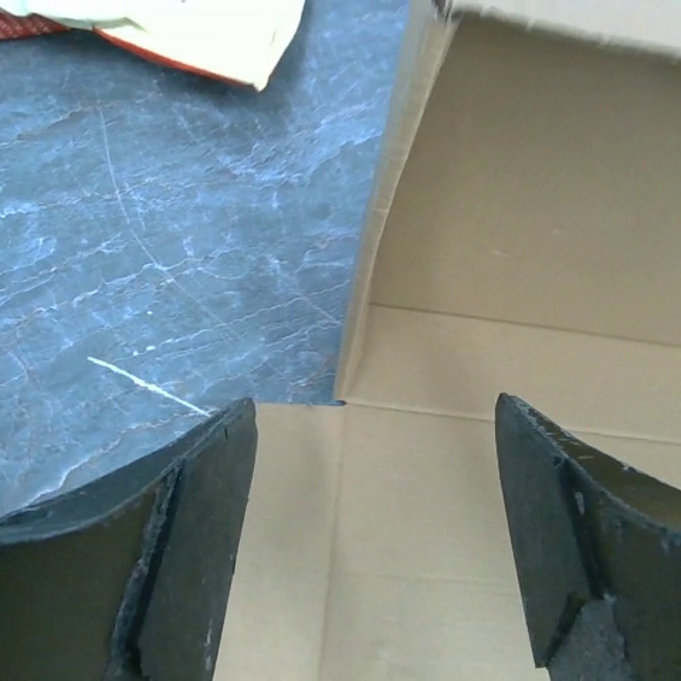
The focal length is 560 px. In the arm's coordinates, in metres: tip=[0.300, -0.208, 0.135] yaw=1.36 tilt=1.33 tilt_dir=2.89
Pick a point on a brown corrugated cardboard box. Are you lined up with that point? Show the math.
Brown corrugated cardboard box: pixel (596, 233)
Spot straight below the gripper: (331, 499)
Gap right in the picture ~ 0.090 m
Gap up in the picture ~ 0.086 m
Picture right, in the arm's axes = (cos(yaw), sin(yaw)) = (cos(1.36), sin(1.36)) = (0.209, 0.978)
Picture up, in the arm's axes = (-sin(yaw), cos(yaw)) = (-0.978, 0.209)
Move = gap right * picture right + gap up * picture up = 0.090 * (0.209, 0.978) + 0.086 * (-0.978, 0.209) = (-0.065, 0.106) m
Goal = tip + move = (0.300, -0.208) + (-0.065, 0.106) = (0.235, -0.102) m
Length of the move = sqrt((-0.065)**2 + 0.106**2) = 0.124 m
Lined up (within 0.02 m)? 0.124 >= 0.02, so no
